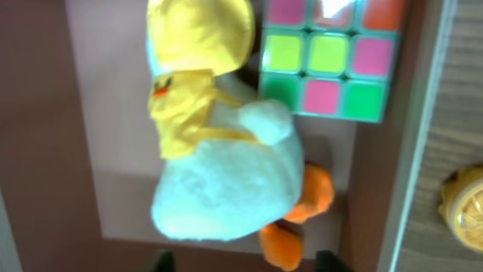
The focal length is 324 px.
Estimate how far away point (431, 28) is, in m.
0.11
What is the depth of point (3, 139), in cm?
16.8
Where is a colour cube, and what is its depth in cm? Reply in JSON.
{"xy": [329, 49], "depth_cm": 14.0}
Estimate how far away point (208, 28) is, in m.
0.14
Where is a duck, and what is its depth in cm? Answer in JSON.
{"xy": [229, 188], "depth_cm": 14.8}
